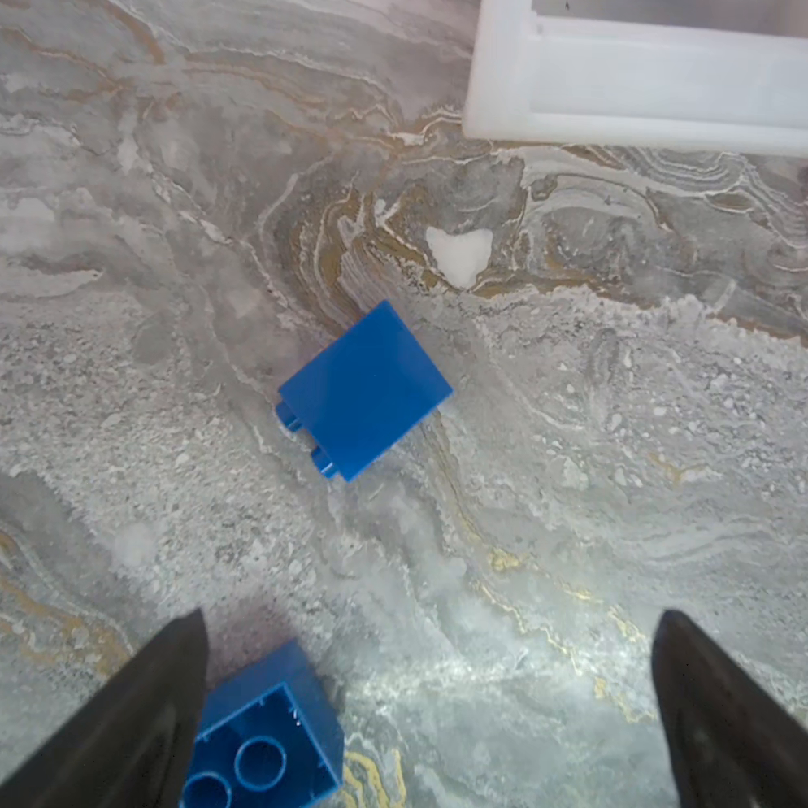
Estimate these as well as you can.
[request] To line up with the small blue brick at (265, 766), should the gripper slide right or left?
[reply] Left
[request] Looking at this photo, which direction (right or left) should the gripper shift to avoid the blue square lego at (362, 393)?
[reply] Right
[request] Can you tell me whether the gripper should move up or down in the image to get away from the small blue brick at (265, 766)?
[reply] Up
